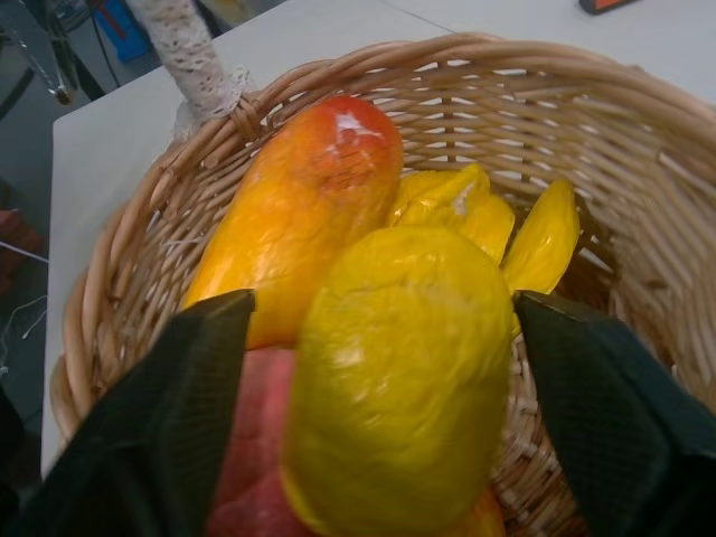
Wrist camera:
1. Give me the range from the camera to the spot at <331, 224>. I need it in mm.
~137 millimetres
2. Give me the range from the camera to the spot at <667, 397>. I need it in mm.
~62 millimetres
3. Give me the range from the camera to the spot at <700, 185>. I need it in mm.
~130 millimetres
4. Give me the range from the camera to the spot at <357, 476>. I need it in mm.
~81 millimetres
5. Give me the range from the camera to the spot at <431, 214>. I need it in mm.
~156 millimetres
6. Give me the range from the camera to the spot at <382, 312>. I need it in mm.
~85 millimetres
